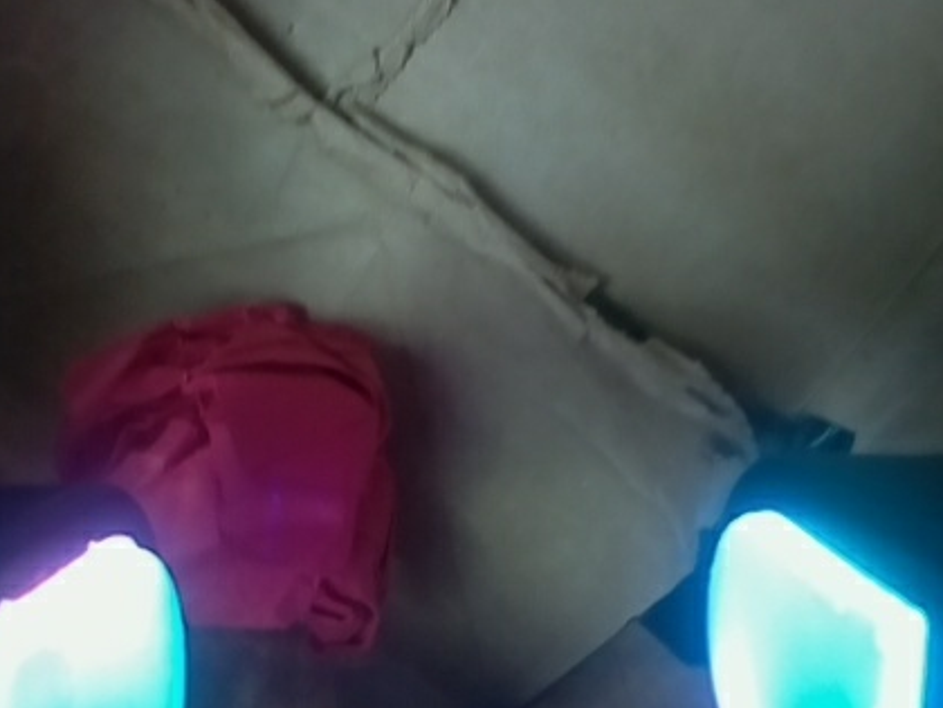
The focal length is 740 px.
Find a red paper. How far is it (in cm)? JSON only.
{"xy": [241, 419], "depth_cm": 11.0}
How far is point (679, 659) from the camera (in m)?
0.142
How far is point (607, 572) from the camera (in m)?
0.144
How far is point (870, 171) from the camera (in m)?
0.121
